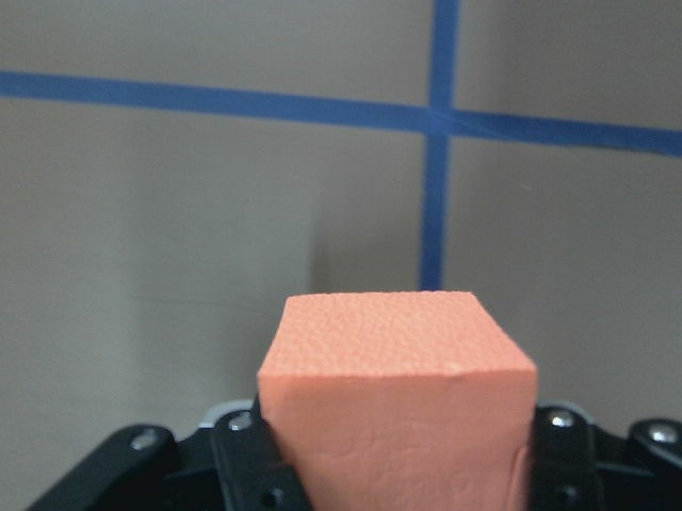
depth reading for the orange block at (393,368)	11.1 cm
